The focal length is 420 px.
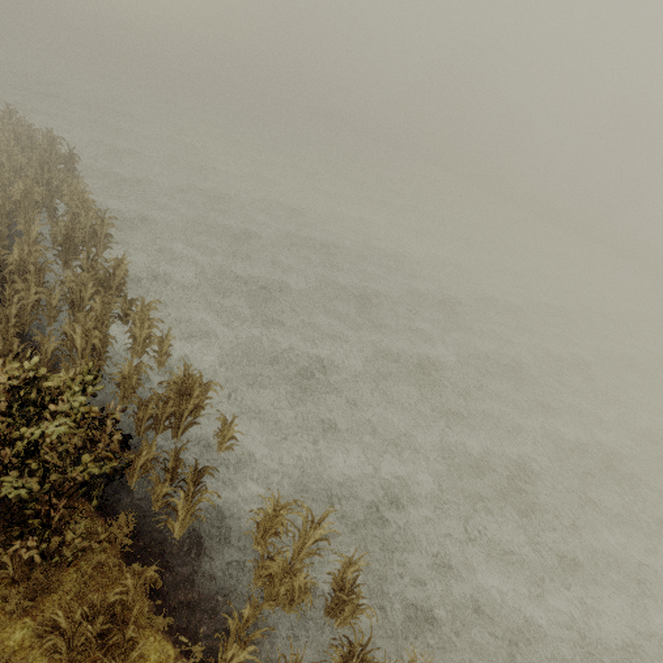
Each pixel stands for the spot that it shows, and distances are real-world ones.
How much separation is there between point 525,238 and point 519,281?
52.5 feet

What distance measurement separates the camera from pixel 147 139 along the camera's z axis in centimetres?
2923

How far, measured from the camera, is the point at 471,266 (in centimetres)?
3001

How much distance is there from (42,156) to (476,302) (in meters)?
22.8

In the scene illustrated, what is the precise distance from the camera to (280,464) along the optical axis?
10.6 metres

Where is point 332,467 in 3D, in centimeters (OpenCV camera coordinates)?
(0, 358, 1111)

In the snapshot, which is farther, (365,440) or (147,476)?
(365,440)

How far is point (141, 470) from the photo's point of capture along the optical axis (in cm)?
906

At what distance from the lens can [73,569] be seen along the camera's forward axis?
7.09m

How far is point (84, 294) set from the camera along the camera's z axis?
11.7m

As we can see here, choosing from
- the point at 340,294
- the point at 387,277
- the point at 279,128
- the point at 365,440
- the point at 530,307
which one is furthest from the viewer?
the point at 279,128

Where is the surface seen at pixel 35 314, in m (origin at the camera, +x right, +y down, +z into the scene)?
(-7.90, -0.46, 10.71)

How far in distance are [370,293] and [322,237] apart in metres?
6.09

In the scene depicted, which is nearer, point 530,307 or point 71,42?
point 530,307

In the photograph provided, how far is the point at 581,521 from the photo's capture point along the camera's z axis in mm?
12803

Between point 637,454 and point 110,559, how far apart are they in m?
18.4

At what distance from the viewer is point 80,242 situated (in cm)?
1323

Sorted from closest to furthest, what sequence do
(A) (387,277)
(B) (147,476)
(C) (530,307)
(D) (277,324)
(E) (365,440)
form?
(B) (147,476) → (E) (365,440) → (D) (277,324) → (A) (387,277) → (C) (530,307)

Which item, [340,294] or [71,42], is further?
[71,42]

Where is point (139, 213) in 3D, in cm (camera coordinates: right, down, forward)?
(-910, -557, 1916)

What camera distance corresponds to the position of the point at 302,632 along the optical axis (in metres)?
7.75
